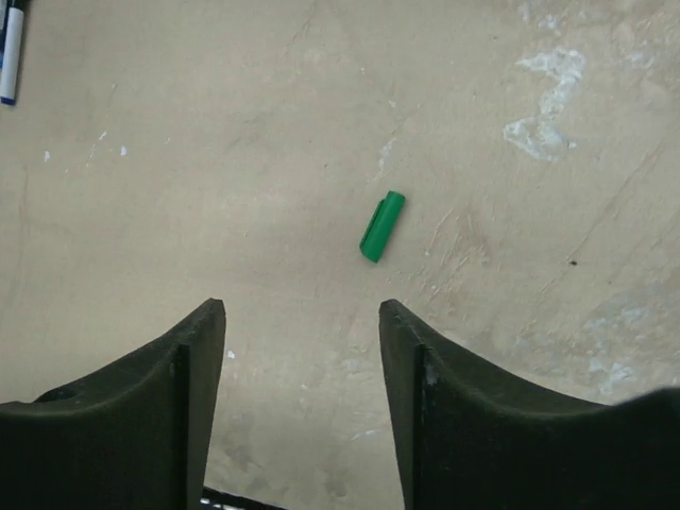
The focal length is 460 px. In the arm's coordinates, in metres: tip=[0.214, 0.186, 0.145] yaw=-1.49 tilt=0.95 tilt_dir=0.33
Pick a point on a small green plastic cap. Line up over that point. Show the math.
Small green plastic cap: at (387, 211)
Where the gripper would land: (378, 289)
Error right in the picture ≈ 0.008 m
Error up in the picture ≈ 0.045 m
Picture right, in the arm's axes = (cos(yaw), sin(yaw)) = (cos(-1.49), sin(-1.49)) = (0.081, -0.997)
Picture up, in the arm's axes = (-sin(yaw), cos(yaw)) = (0.997, 0.081)
Move = error right × picture right + error up × picture up = 0.008 × (0.081, -0.997) + 0.045 × (0.997, 0.081) = (0.046, -0.004) m
Target = tip + move = (0.214, 0.186) + (0.046, -0.004) = (0.260, 0.182) m
Length of the move = √(0.046² + (-0.004)²) = 0.046 m
Lined up before moving (within 0.02 m)? 0.046 ≥ 0.02, so no
